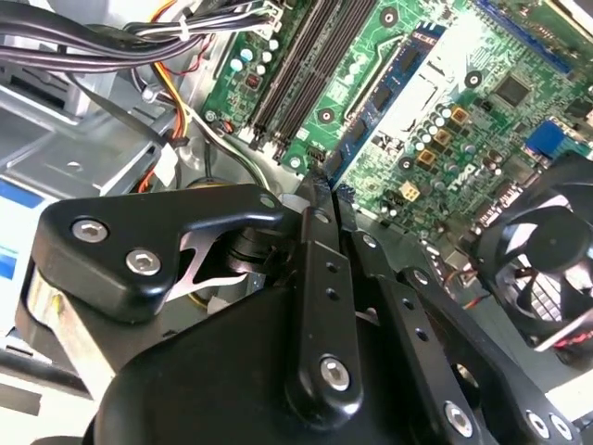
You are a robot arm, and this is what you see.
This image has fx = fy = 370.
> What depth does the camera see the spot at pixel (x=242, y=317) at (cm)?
It's roughly 7.5 centimetres from the lens.
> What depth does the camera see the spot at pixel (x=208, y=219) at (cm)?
It's roughly 9.4 centimetres from the lens.
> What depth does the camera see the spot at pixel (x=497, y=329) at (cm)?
It's roughly 24.8 centimetres from the lens.
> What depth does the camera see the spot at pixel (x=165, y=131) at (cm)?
It's roughly 24.0 centimetres from the lens.
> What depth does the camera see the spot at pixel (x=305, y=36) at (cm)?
It's roughly 23.6 centimetres from the lens.
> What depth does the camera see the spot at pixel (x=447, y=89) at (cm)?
It's roughly 25.7 centimetres from the lens.
